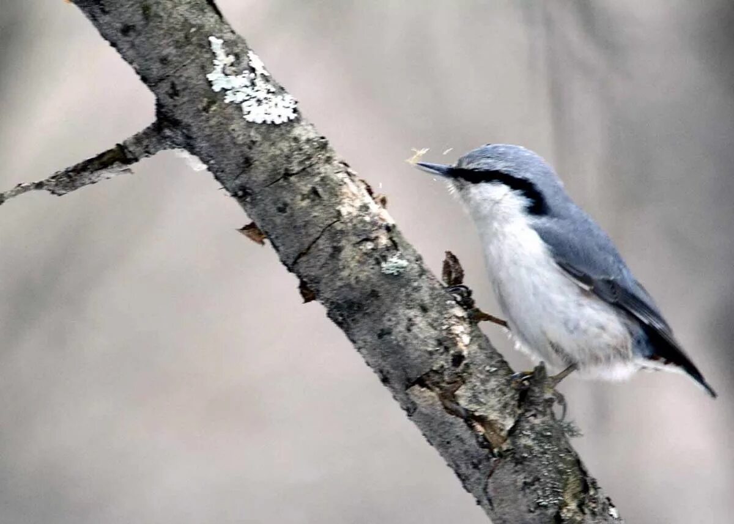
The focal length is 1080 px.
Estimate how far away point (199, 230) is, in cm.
44.8
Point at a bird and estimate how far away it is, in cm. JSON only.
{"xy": [559, 271], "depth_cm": 34.4}
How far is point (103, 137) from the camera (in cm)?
43.4
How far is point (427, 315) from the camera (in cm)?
28.2
